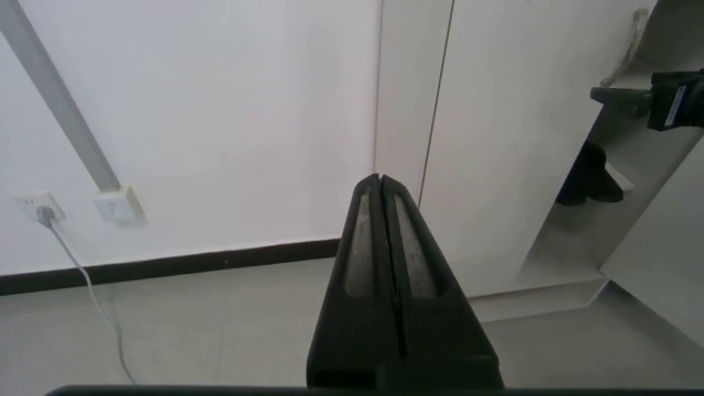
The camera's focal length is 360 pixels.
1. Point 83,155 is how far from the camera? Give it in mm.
517 mm
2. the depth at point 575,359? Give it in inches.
25.2 in
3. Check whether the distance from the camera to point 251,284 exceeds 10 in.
Yes
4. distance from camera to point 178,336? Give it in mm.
645 mm
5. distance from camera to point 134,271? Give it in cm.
68.4 cm
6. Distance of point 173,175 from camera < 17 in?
No
